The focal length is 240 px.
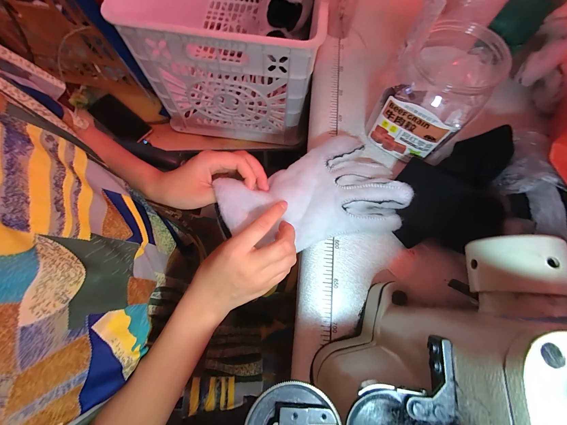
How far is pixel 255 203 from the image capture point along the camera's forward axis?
0.916ft

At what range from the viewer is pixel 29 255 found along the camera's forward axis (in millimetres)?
174

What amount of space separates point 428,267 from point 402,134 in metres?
0.175

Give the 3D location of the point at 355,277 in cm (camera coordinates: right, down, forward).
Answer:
(9.1, 8.3, 31.2)

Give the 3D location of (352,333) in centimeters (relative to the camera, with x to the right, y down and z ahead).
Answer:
(8.2, 14.4, 29.1)

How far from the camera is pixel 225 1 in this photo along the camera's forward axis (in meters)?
0.721

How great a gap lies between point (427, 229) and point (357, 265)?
0.100m

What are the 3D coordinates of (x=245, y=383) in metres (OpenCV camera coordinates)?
(-0.064, 0.290, 0.414)

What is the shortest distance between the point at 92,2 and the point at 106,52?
137 mm

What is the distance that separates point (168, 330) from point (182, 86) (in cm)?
44.6

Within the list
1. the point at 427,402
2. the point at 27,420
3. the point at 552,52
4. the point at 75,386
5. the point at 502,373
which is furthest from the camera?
the point at 552,52

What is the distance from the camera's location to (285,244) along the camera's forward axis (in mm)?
246

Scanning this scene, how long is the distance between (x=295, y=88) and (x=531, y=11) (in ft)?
1.116

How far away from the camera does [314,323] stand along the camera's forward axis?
0.297m

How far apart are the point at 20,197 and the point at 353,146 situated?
0.334 m

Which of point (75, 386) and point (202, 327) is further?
point (202, 327)

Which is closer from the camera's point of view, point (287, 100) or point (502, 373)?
point (502, 373)

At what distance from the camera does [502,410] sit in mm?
109

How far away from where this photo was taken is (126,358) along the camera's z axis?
241 mm

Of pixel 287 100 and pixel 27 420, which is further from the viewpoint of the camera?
pixel 287 100

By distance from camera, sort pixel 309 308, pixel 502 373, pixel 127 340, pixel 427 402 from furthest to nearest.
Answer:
pixel 309 308 > pixel 127 340 > pixel 427 402 > pixel 502 373

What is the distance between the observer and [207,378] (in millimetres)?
413

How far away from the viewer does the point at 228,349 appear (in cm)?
43.6
